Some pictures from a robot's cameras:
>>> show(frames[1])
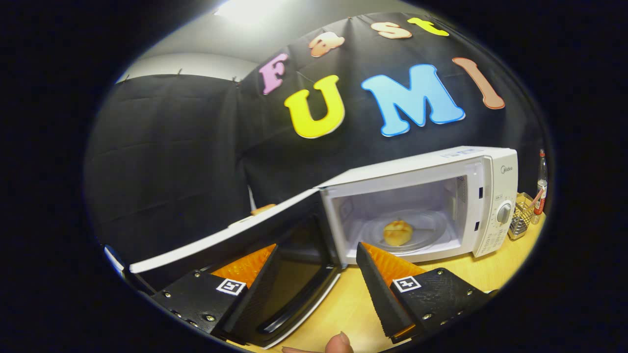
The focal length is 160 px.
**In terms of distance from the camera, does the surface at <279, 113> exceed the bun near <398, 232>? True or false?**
true

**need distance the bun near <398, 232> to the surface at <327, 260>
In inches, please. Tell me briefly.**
approx 6.4 inches

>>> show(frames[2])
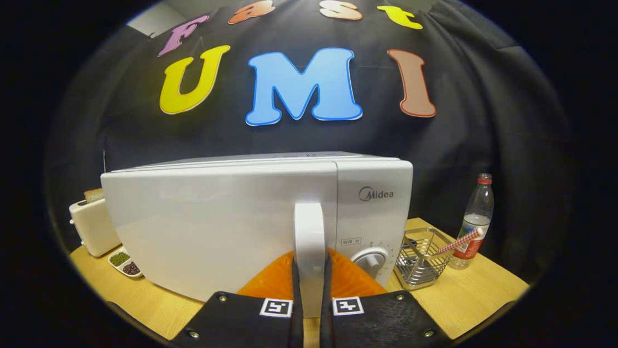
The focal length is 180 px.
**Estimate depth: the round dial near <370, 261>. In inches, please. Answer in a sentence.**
It's roughly 5.0 inches from the lens.

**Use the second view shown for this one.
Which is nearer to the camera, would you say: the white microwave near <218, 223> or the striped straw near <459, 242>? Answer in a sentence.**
The closer one is the white microwave.

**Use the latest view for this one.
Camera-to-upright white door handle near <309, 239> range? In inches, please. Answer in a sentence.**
It's 4.3 inches away.

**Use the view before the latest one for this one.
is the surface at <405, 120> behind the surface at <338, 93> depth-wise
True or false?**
false

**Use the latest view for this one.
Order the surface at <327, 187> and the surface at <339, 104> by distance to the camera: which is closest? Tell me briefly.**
The surface at <327, 187>, I think.

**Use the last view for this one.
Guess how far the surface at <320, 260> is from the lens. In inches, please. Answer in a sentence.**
I'd say 4.3 inches.

